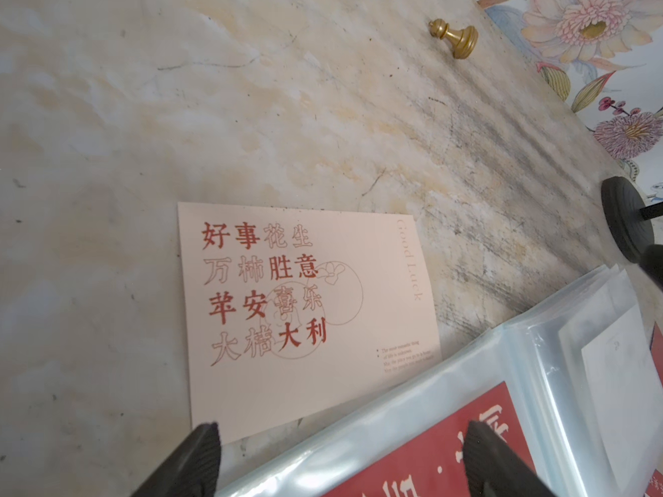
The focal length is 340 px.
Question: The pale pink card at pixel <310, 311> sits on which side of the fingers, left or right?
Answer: Left for the pale pink card at pixel <310, 311>.

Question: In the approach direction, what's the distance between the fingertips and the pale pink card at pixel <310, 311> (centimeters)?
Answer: 7.2 cm ahead.

